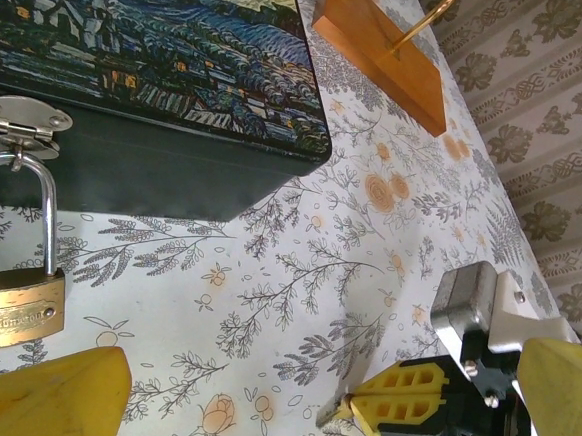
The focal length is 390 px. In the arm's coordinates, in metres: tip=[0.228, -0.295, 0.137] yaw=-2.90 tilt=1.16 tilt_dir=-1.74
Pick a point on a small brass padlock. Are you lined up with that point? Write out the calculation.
Small brass padlock: at (25, 313)
Where the gripper would land if it went straight down: (138, 403)
Error right in the image ≈ -0.054 m
Error up in the image ≈ 0.025 m
Image right, in the arm's axes = (cos(yaw), sin(yaw)) = (cos(-2.90), sin(-2.90)) = (-0.971, -0.239)
Image up, in the arm's axes = (-sin(yaw), cos(yaw)) = (0.239, -0.971)
Move = error right · image right + error up · image up = -0.054 · (-0.971, -0.239) + 0.025 · (0.239, -0.971) = (0.058, -0.011) m
Goal = tip + move = (0.228, -0.295) + (0.058, -0.011) = (0.286, -0.306) m
Distance to move = √(0.058² + (-0.011)²) = 0.059 m
Lined up (within 0.02 m)? 0.059 ≥ 0.02, so no
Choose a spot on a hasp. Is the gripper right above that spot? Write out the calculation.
Hasp: at (22, 126)
Where the gripper would land if it went straight down: (138, 403)
Error right in the image ≈ -0.075 m
Error up in the image ≈ 0.063 m
Image right, in the arm's axes = (cos(yaw), sin(yaw)) = (cos(-2.90), sin(-2.90)) = (-0.971, -0.239)
Image up, in the arm's axes = (-sin(yaw), cos(yaw)) = (0.239, -0.971)
Move = error right · image right + error up · image up = -0.075 · (-0.971, -0.239) + 0.063 · (0.239, -0.971) = (0.088, -0.043) m
Goal = tip + move = (0.228, -0.295) + (0.088, -0.043) = (0.316, -0.338) m
Distance to move = √(0.088² + (-0.043)²) = 0.098 m
Lined up (within 0.02 m)? 0.098 ≥ 0.02, so no
